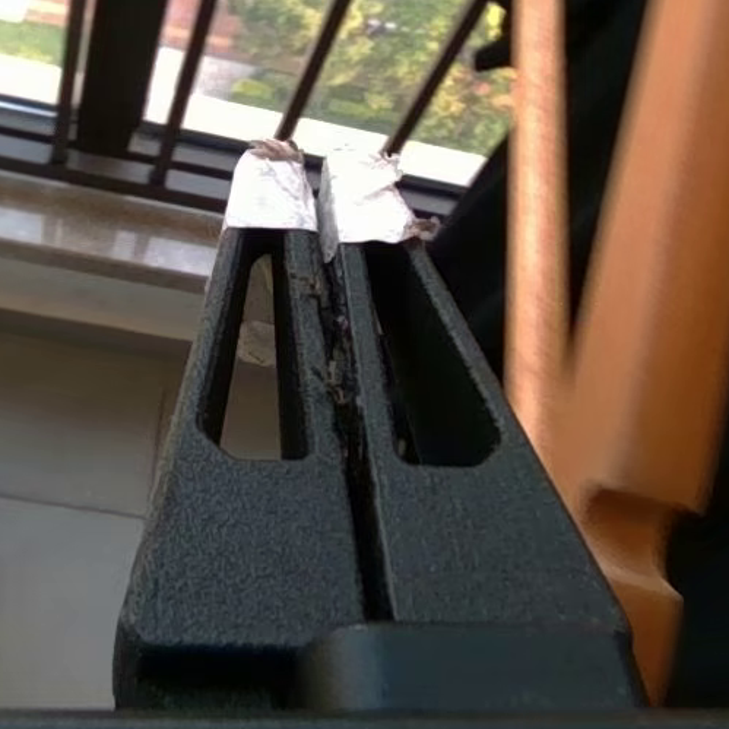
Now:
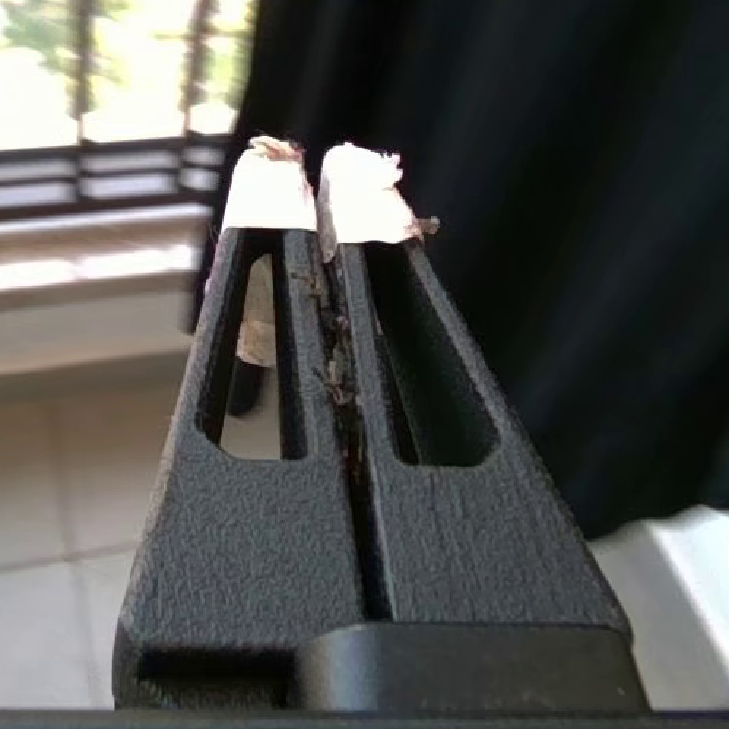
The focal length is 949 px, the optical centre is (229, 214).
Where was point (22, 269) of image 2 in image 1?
[181, 249]
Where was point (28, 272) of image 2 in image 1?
[185, 254]
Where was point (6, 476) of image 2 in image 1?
[111, 422]
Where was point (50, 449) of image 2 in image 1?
[157, 409]
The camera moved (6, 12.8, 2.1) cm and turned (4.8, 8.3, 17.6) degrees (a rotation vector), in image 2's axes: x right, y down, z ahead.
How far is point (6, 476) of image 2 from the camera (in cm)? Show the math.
In image 1: (111, 422)
Lens distortion: small
Corrected for the turn = (111, 422) rotated by (-4.8, -8.3, -17.6) degrees = (51, 561)
Parallax in y = 561 − 476 = 85 px
Pixels from centre = 561 − 214 = 347 px
Depth = (focal length × move down − pixels from centre × move ahead) / parallax = (949 × 12.8 − 347 × 2.1) / 85 = (12147.2 − 728.7) / 85 = 11418.5 / 85 = 134.3 cm
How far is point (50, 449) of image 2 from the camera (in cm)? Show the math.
In image 1: (157, 409)
Lens distortion: small
Corrected for the turn = (157, 409) rotated by (-4.8, -8.3, -17.6) degrees = (93, 531)
Parallax in y = 531 − 449 = 82 px
Pixels from centre = 531 − 214 = 317 px
Depth = (focal length × move down − pixels from centre × move ahead) / parallax = (949 × 12.8 − 317 × 2.1) / 82 = (12147.2 − 665.7) / 82 = 11481.5 / 82 = 140.0 cm
